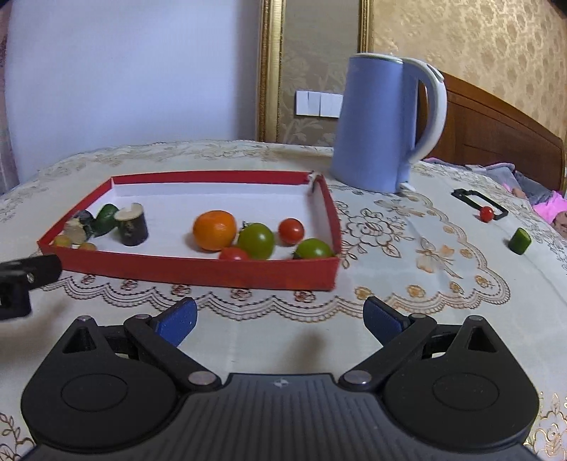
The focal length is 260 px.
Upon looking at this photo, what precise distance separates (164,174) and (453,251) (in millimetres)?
399

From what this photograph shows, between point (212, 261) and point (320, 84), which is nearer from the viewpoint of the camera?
point (212, 261)

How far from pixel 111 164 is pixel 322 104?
2.296ft

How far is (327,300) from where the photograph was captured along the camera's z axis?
209 millimetres

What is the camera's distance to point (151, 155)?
0.54 metres

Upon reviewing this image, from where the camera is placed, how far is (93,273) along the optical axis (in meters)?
0.21

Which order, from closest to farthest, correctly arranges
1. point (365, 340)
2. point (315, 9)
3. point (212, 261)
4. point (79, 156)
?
1. point (365, 340)
2. point (212, 261)
3. point (79, 156)
4. point (315, 9)

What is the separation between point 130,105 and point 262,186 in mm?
822

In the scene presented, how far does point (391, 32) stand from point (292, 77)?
0.49 meters

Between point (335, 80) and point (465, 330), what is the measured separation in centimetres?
95.3

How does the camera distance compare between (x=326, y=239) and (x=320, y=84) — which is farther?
(x=320, y=84)

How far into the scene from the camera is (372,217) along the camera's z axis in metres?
0.33

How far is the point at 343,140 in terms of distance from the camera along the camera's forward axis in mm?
417

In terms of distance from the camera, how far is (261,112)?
0.83 metres

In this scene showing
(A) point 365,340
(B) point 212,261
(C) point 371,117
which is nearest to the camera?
(A) point 365,340

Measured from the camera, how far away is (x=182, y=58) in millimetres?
758

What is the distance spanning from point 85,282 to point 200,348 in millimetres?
142

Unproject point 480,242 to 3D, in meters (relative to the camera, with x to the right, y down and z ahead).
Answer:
(0.279, 0.008, 0.295)

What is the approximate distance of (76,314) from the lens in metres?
0.17

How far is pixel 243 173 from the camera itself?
0.35 m

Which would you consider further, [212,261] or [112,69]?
[112,69]

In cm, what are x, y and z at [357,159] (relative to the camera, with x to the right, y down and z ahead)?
(12.5, -12.4, 40.3)

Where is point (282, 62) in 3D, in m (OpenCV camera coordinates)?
(0.007, -0.582, 0.757)
